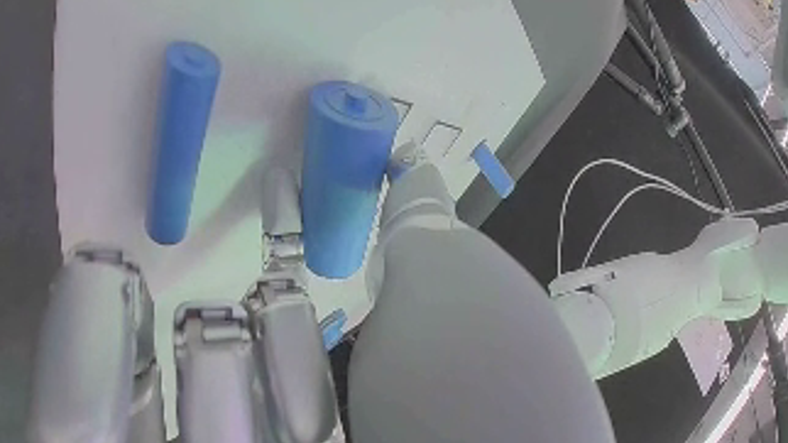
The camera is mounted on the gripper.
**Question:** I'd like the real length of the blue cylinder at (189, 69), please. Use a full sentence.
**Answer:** Based on the photo, the length of the blue cylinder at (189, 69) is estimated at 5 centimetres.

